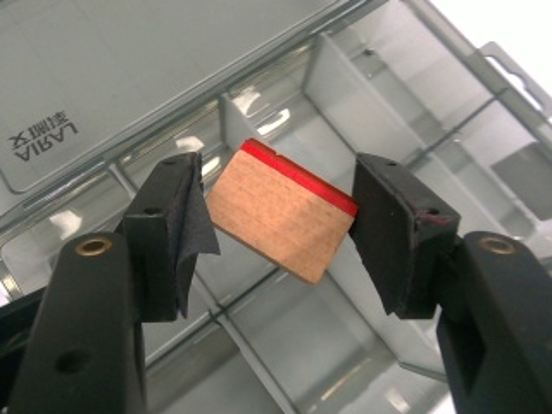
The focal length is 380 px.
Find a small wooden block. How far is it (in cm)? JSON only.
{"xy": [280, 221], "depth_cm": 8.8}
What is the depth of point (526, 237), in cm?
17.6
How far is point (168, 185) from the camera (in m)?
0.086
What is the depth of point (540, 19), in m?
0.215
